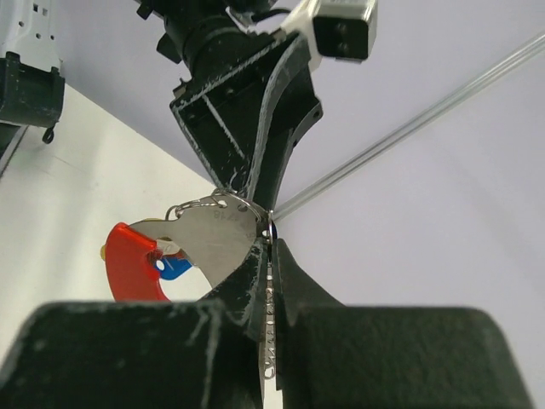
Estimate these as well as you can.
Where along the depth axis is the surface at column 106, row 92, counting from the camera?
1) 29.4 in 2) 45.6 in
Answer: 1
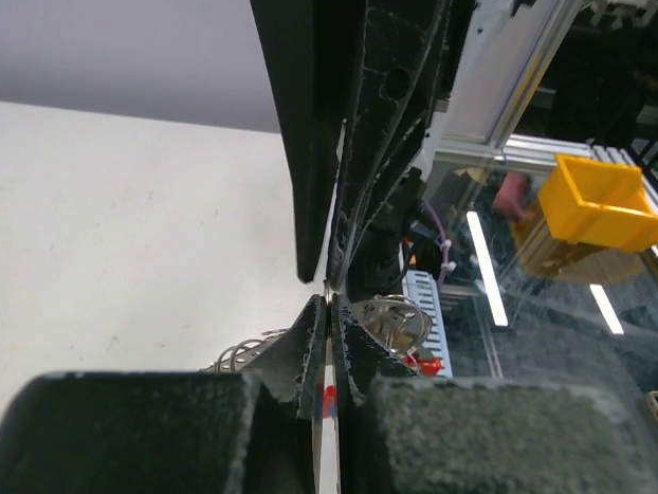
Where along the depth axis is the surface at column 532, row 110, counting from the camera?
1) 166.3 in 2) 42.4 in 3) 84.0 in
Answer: 3
